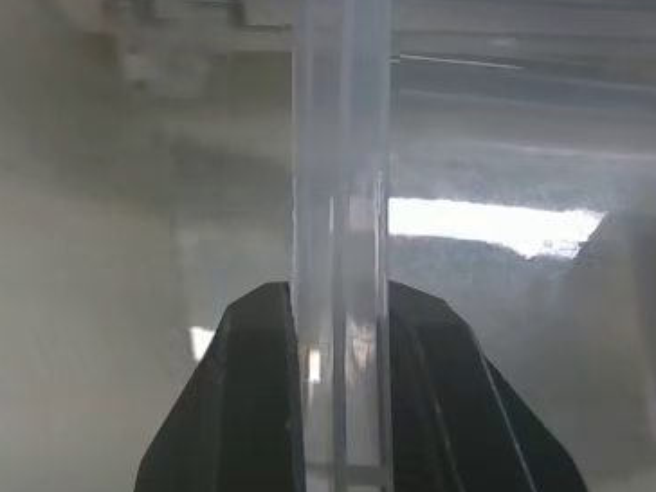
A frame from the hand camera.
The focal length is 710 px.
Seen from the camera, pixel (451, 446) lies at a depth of sixty-five millimetres.
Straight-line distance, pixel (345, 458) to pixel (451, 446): twenty-three millimetres.
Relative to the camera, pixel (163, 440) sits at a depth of sixty-eight millimetres.
